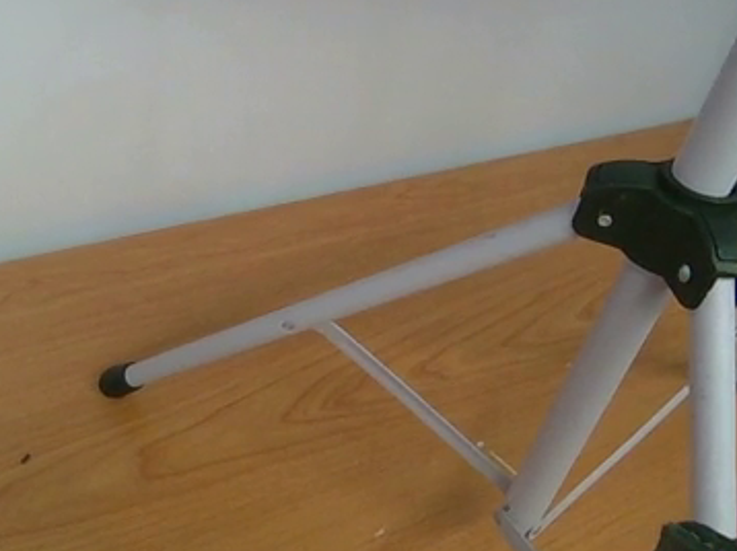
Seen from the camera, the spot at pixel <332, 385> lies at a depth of 51 centimeters.
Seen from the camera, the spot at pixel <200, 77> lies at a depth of 54 centimeters.
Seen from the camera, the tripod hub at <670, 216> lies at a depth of 27 centimeters.
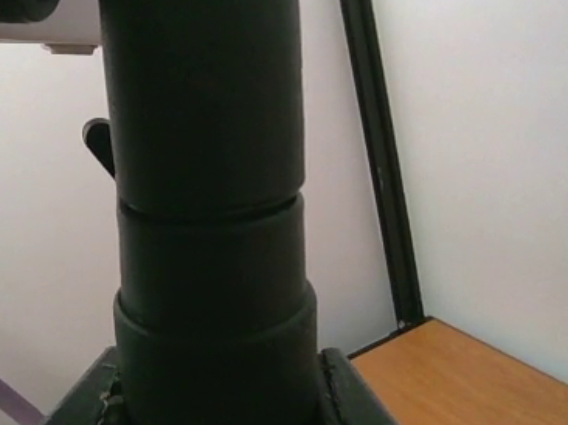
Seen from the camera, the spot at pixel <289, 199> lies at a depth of 8 centimeters.
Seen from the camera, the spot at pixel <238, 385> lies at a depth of 8 centimeters.
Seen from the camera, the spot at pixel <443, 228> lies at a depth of 78 centimeters.
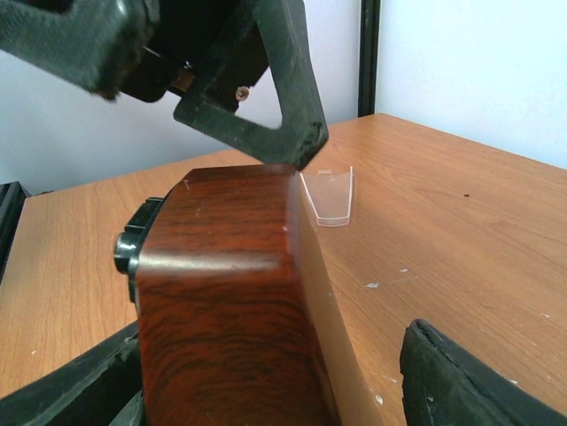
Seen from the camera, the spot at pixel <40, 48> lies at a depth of 7 centimeters.
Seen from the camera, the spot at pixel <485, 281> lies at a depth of 31 centimeters.
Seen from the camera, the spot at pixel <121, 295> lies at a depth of 33 centimeters.
